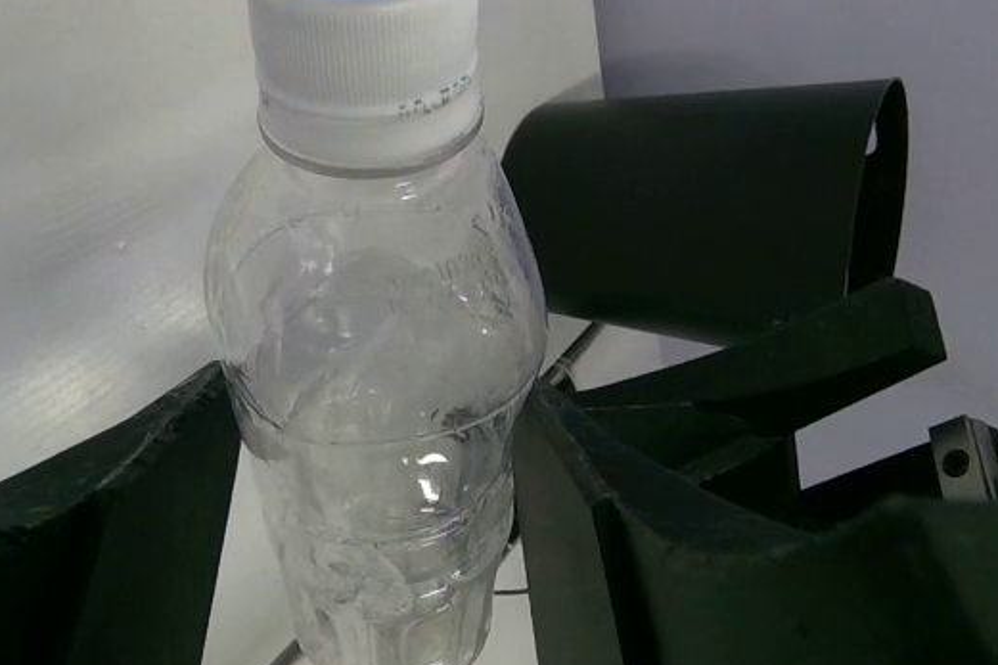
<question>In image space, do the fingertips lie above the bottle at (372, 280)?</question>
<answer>no</answer>
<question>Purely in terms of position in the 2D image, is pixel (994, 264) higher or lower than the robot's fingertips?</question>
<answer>higher</answer>
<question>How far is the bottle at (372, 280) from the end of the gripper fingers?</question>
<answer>0.040 m</answer>
